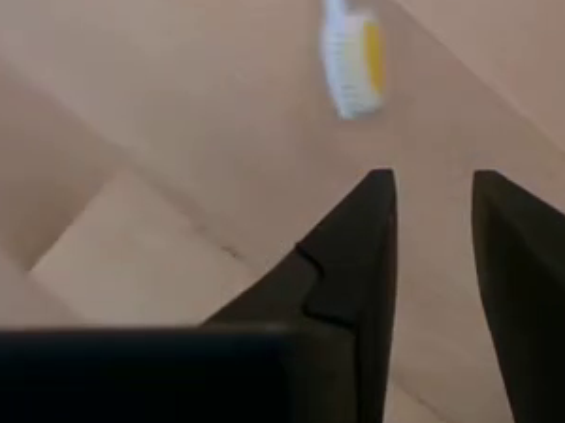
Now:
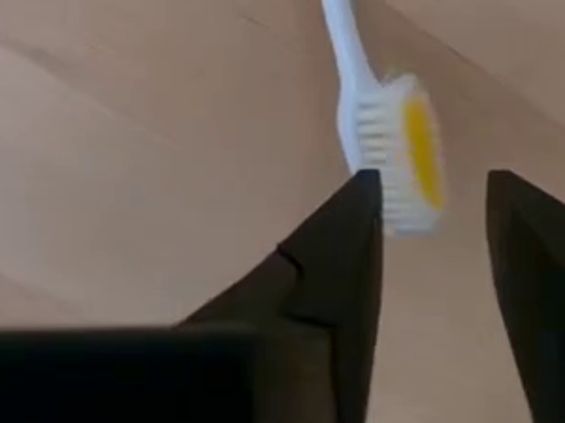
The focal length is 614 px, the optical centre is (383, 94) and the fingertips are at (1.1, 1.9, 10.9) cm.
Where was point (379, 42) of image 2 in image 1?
out of view
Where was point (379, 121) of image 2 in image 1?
[346, 35]
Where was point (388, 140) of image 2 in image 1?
[351, 47]
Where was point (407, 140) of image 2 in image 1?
[364, 49]
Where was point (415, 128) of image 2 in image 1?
[369, 41]
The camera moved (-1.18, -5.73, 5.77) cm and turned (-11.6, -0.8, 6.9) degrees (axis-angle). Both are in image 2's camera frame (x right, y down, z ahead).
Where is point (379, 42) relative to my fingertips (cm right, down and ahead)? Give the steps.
Same point in image 1: out of view, so can't triangulate
Depth ≈ 12.3 cm
Right of the camera = (x − centre x) × depth / focal length = (379 − 383) × 12.3 / 614 = -0.1 cm
Down from the camera = (y − centre y) × depth / focal length = (42 − 94) × 12.3 / 614 = -1.0 cm
From the fingertips = (right, down, depth) − fingertips = (-0.1, -1.0, 12.3) − (1.1, 1.9, 10.9) = (-1.2, -2.9, 1.4) cm
If I closed now, would that point be between the fingertips? no
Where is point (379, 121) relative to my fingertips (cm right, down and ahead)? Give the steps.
Same point in image 1: (346, 35)
Lens distortion: small
Without the rotation = (346, 35) rotated by (11.6, 0.8, -6.9) degrees = (338, -90)
Shift in y = -90 − 121 = -211 px
Pixels from centre = -90 − 94 = -184 px
Depth = (focal length × move down − pixels from centre × move ahead) / shift = (614 × (-5.73) − (-184) × 5.77) / (-211) = (-3518.22 − (-1061.68)) / (-211) = -2456.54 / (-211) = 11.6 cm
Right of the camera = (x − centre x) × depth / focal length = (379 − 383) × 11.6 / 614 = -0.1 cm
Down from the camera = (y − centre y) × depth / focal length = (121 − 94) × 11.6 / 614 = 0.5 cm
From the fingertips = (right, down, depth) − fingertips = (-0.1, 0.5, 11.6) − (1.1, 1.9, 10.9) = (-1.2, -1.4, 0.7) cm
If I closed now, would that point be between the fingertips? maybe
